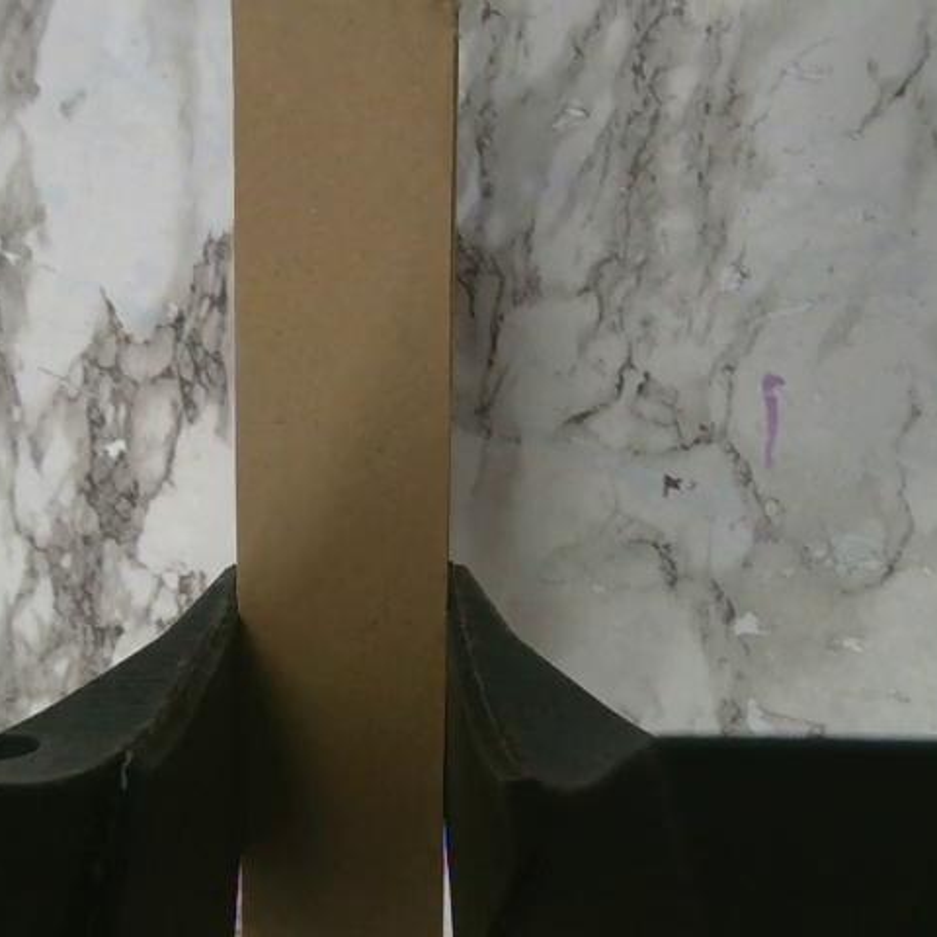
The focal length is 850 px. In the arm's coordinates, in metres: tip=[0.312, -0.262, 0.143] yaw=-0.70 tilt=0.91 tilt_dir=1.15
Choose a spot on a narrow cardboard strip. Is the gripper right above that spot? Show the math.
Narrow cardboard strip: at (342, 59)
Spot straight below the gripper: (492, 534)
Error right in the picture ~ 0.013 m (measured in the arm's xy plane; from this camera angle, the point appears left of the landing spot)
Error up in the picture ~ 0.074 m
Picture right, in the arm's axes = (cos(yaw), sin(yaw)) = (cos(-0.70), sin(-0.70)) = (0.765, -0.644)
Picture up, in the arm's axes = (-sin(yaw), cos(yaw)) = (0.644, 0.765)
Move = error right * picture right + error up * picture up = 0.013 * (0.765, -0.644) + 0.074 * (0.644, 0.765) = (0.058, 0.048) m
New position = tip + move = (0.312, -0.262) + (0.058, 0.048) = (0.370, -0.214) m
Length of the move = sqrt(0.058**2 + 0.048**2) = 0.075 m
Lined up (within 0.02 m)? 0.075 >= 0.02, so no
